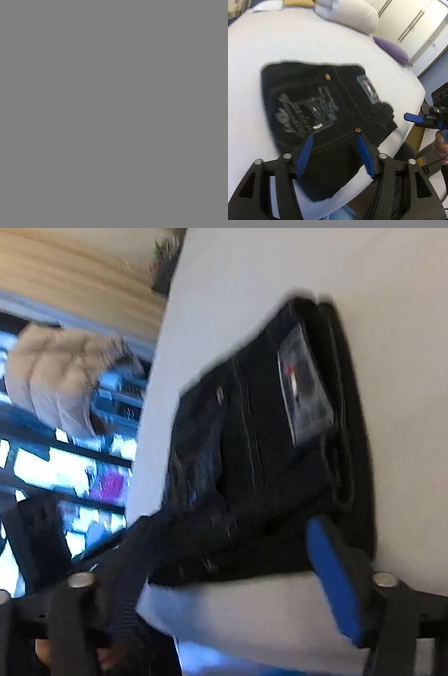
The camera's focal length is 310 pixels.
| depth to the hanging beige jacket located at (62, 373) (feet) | 4.1 |
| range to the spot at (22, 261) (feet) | 4.7 |
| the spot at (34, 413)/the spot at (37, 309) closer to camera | spot at (34, 413) |
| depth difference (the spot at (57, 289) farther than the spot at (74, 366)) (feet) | 1.0 |
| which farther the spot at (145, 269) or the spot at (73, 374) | spot at (145, 269) |
